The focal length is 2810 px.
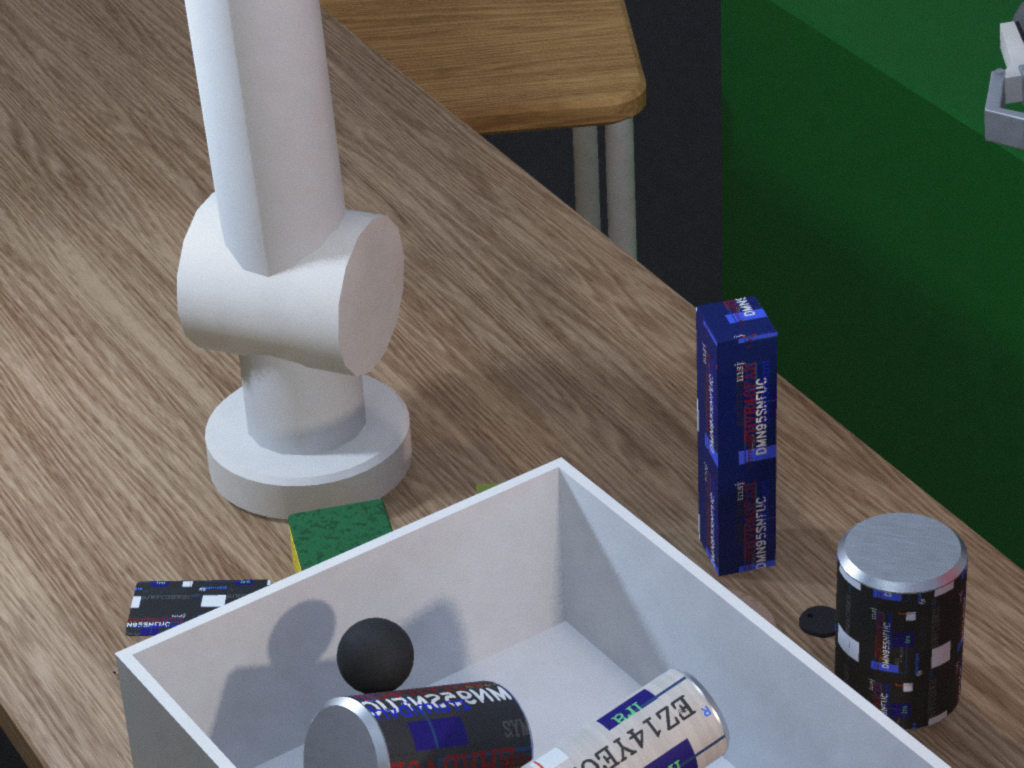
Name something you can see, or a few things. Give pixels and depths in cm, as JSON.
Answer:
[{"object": "can", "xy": [902, 616], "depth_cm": 158.4}, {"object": "key", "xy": [818, 621], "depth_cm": 172.0}]

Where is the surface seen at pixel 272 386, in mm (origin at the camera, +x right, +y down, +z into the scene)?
(-154, 2, 1810)

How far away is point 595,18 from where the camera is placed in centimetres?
285.3

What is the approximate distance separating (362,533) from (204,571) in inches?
4.49

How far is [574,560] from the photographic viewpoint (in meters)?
1.69

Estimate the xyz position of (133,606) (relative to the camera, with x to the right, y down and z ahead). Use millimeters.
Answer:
(-238, 140, 1768)

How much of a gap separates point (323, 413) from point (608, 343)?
0.26 meters

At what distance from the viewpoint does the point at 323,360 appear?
1772mm

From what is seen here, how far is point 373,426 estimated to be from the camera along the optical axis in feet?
6.10

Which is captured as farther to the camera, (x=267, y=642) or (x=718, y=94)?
(x=718, y=94)

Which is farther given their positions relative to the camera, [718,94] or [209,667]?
[718,94]

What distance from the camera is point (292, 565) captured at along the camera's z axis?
1796 mm

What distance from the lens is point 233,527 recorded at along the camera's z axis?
183.3 centimetres

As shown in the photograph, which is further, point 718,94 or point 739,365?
point 718,94

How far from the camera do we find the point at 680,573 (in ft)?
5.21

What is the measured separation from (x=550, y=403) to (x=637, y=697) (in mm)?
493

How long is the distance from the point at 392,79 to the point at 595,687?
0.81 meters

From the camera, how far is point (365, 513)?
5.815 ft
